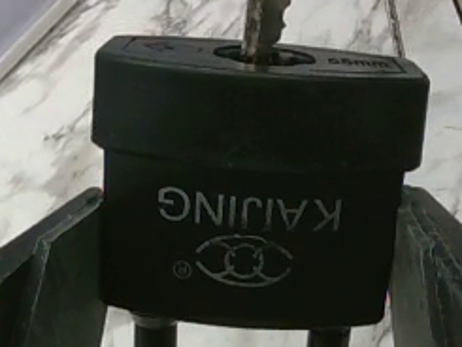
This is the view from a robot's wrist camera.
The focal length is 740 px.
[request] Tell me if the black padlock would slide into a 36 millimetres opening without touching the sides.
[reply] No
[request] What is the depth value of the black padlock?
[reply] About 124 millimetres
